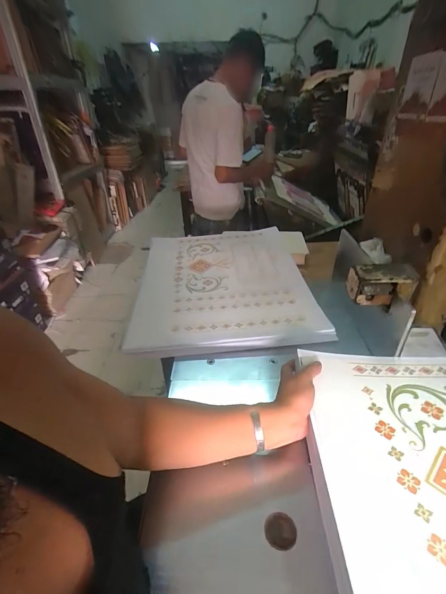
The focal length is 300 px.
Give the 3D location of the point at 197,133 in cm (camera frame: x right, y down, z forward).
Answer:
(-11.4, -74.3, 135.4)

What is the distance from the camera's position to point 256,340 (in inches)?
25.99

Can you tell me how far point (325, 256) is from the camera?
1139 mm

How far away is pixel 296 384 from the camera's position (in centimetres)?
46.8

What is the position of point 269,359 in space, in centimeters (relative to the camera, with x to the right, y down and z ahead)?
(10.1, 13.5, 64.4)

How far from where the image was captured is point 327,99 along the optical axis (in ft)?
5.945

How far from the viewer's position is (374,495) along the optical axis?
37.5cm

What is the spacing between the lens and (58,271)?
5.833 ft

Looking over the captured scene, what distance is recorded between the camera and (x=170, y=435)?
39.9cm

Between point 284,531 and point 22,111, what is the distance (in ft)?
7.247

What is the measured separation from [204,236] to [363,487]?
88.9 centimetres

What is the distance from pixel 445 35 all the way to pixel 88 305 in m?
2.109

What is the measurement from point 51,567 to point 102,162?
2.885 metres

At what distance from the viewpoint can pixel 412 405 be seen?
47.4cm

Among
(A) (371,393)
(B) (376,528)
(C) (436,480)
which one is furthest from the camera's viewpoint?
(A) (371,393)

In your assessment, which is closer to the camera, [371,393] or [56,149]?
[371,393]

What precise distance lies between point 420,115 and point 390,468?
1.891 feet

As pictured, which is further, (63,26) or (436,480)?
(63,26)

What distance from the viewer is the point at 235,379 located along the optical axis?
2.047ft

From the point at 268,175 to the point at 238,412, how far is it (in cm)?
149.0

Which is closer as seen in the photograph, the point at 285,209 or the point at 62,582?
the point at 62,582

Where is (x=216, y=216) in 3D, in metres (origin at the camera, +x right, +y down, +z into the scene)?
(-0.033, -0.432, 1.603)

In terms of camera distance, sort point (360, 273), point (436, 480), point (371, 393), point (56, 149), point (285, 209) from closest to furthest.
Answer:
point (436, 480), point (371, 393), point (360, 273), point (285, 209), point (56, 149)
